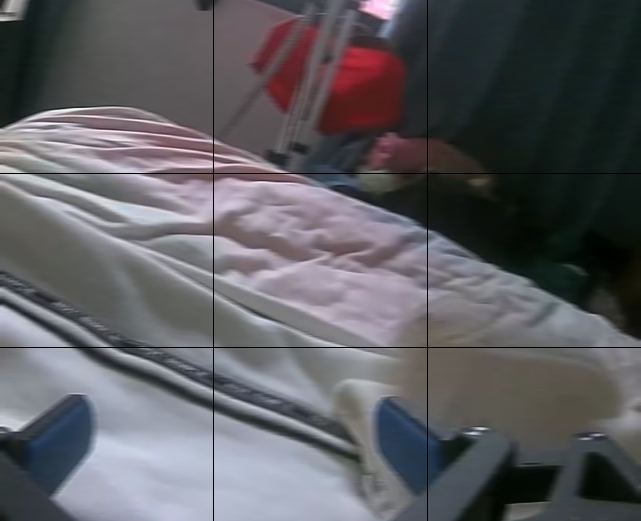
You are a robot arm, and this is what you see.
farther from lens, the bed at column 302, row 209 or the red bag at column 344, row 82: red bag
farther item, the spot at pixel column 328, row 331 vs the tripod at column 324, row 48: tripod at column 324, row 48
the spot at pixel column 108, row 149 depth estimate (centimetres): 51
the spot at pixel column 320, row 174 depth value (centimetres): 149
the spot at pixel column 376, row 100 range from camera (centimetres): 134
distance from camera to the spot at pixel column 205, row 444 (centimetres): 24
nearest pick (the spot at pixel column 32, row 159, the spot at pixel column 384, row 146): spot at pixel column 32, row 159
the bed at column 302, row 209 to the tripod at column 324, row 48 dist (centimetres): 64
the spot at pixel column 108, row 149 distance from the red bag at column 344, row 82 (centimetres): 91
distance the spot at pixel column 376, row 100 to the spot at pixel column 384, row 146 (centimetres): 16
